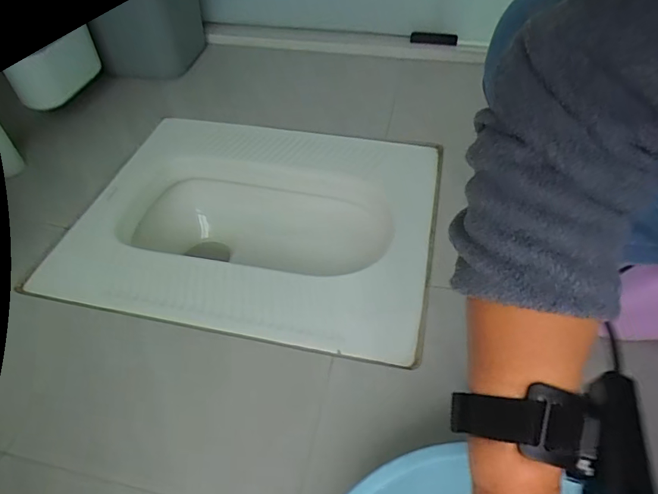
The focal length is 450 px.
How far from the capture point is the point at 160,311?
574mm

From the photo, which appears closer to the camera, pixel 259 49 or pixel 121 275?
pixel 121 275

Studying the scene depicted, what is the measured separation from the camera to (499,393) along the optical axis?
0.231 m

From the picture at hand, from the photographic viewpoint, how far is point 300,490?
425mm

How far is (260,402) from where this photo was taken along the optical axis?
0.487 m

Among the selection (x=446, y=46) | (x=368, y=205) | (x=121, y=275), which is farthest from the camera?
(x=446, y=46)

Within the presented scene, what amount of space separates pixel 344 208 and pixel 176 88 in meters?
0.536

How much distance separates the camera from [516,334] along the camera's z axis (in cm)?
23.0

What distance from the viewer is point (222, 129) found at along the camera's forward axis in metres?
0.840

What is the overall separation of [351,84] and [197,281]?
0.611 m

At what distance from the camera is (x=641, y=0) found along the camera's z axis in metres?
0.173

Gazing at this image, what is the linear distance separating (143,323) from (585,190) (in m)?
0.510

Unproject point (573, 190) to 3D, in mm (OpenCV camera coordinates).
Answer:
(120, -28, 223)

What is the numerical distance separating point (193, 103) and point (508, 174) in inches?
37.05

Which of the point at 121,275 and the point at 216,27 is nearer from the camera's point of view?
the point at 121,275

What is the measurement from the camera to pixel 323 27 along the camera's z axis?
0.997 m

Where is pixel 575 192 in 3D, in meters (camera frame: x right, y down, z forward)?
(0.122, -0.027, 0.223)

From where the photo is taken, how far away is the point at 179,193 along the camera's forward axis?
2.704 ft

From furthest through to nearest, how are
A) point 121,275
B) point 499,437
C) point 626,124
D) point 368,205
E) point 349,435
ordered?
point 368,205, point 121,275, point 349,435, point 499,437, point 626,124

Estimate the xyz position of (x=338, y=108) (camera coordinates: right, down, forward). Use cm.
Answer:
(2.1, -31.5, 102.4)

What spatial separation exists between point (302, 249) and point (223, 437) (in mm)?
406

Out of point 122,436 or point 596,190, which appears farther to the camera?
point 122,436

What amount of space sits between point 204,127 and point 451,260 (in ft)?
1.707
